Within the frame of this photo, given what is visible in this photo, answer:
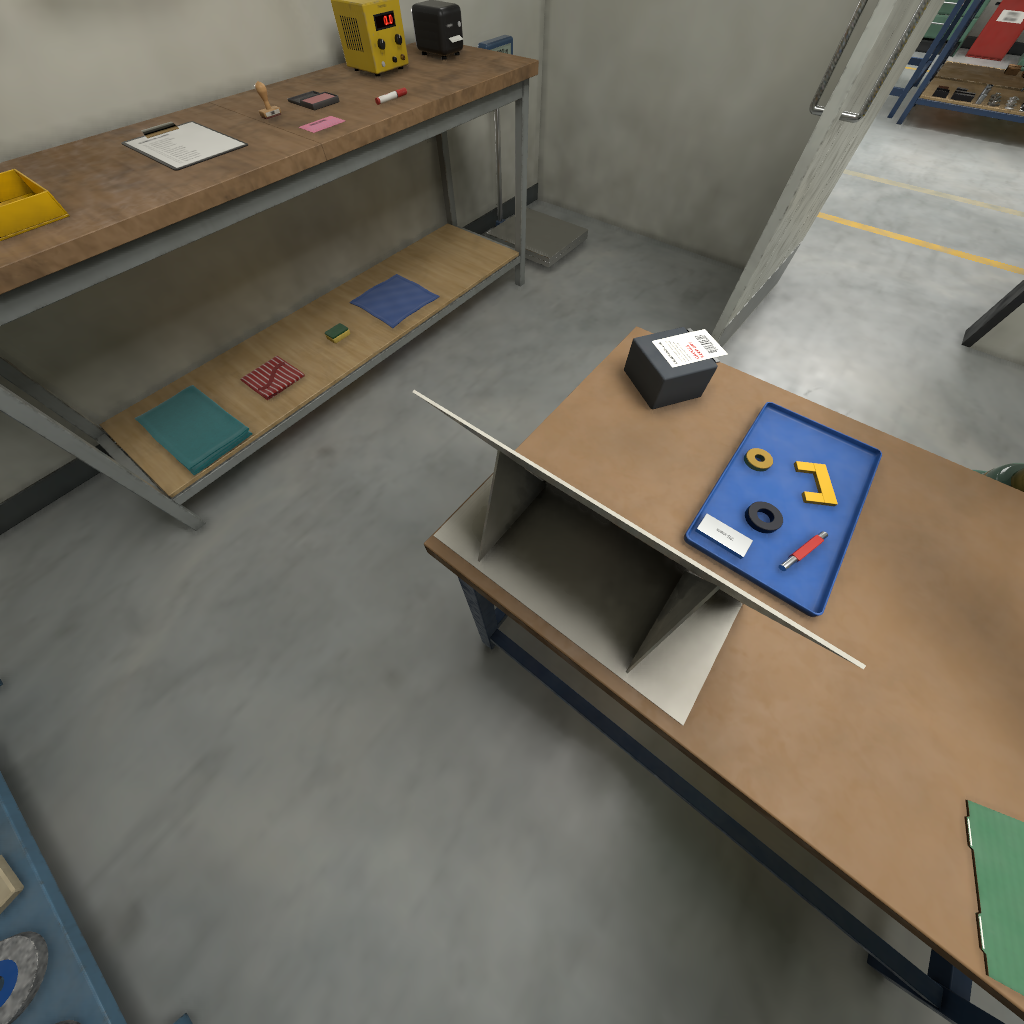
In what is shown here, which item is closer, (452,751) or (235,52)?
(452,751)

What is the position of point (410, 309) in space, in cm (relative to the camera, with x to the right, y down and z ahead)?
(-50.2, -100.2, 187.2)

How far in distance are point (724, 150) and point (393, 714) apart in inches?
124.27

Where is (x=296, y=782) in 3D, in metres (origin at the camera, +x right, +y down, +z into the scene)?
(-0.623, 0.782, 1.093)

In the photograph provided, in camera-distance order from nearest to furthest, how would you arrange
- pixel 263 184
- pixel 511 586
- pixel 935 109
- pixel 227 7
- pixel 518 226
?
pixel 511 586 < pixel 263 184 < pixel 227 7 < pixel 518 226 < pixel 935 109

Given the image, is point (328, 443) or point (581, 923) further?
point (328, 443)

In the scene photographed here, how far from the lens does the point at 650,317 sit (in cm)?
215.8

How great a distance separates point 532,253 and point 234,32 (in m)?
1.527

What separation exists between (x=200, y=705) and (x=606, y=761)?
1.269 m

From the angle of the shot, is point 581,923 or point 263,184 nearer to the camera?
point 581,923

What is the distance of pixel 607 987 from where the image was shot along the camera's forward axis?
2.932ft

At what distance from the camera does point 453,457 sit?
1.672m

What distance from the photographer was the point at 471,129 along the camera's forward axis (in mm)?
2165

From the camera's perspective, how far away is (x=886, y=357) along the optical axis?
6.494 ft

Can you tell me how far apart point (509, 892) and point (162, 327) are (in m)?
2.324

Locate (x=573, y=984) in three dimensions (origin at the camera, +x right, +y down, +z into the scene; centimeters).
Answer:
(14.6, 112.0, 89.6)

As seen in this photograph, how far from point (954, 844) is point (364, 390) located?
2.136m

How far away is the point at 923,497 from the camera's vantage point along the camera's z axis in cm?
62.2

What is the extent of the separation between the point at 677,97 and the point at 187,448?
9.764ft

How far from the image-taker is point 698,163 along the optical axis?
2.175 metres

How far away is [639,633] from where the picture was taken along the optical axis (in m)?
0.515

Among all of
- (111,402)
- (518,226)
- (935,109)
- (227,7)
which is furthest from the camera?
(935,109)

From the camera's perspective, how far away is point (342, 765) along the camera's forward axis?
1.113 metres
